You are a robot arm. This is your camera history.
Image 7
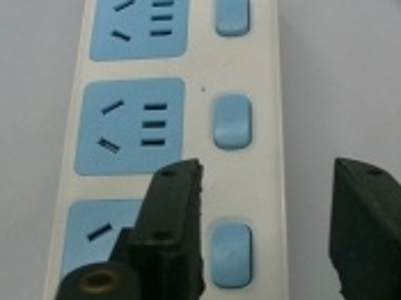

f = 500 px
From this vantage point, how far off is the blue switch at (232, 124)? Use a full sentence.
The camera is separated from the blue switch at (232, 124) by 155mm.

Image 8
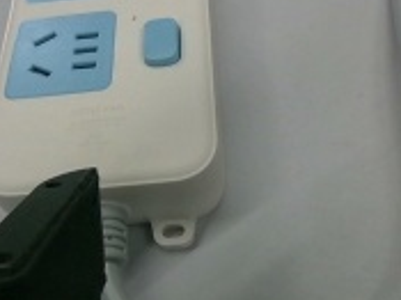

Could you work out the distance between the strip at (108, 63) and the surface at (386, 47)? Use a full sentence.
The real-world distance between the strip at (108, 63) and the surface at (386, 47) is approximately 104mm.

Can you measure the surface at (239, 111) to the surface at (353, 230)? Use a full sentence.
From the surface at (239, 111) to the surface at (353, 230) it is 59mm.

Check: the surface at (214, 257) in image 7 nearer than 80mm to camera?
Nope.

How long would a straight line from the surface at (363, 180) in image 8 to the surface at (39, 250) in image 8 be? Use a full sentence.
Measured in 3D, the distance from the surface at (363, 180) in image 8 to the surface at (39, 250) in image 8 is 117mm.

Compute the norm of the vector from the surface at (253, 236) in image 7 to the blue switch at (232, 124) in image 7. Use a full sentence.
The surface at (253, 236) in image 7 and the blue switch at (232, 124) in image 7 are 36mm apart.

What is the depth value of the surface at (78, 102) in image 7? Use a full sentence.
The camera depth at the surface at (78, 102) in image 7 is 168mm.

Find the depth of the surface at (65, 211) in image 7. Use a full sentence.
The surface at (65, 211) in image 7 has a depth from the camera of 153mm.

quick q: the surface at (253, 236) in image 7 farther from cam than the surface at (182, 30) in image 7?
Nope.

